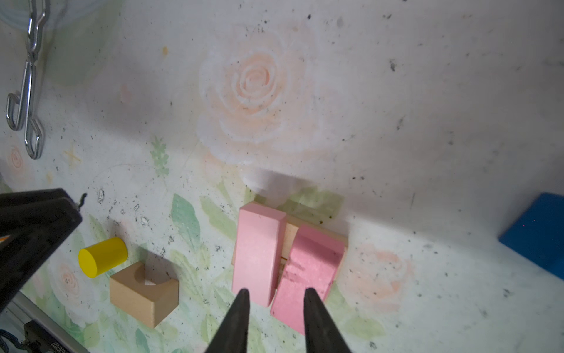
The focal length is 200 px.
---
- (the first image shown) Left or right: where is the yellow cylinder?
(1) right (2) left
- 2
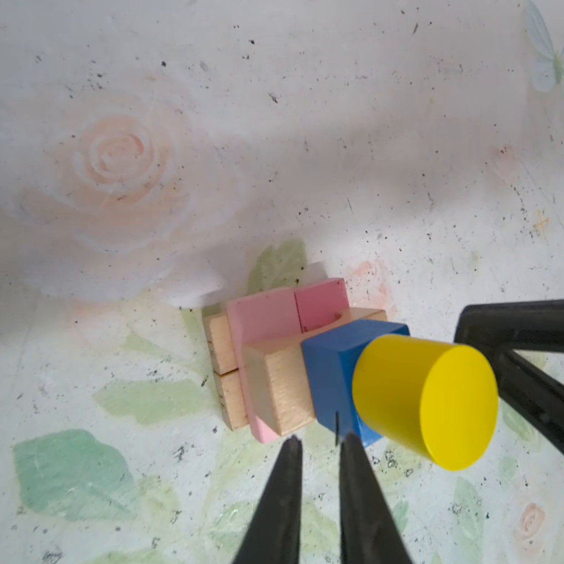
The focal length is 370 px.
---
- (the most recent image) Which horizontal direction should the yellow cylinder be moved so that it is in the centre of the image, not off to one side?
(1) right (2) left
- 2
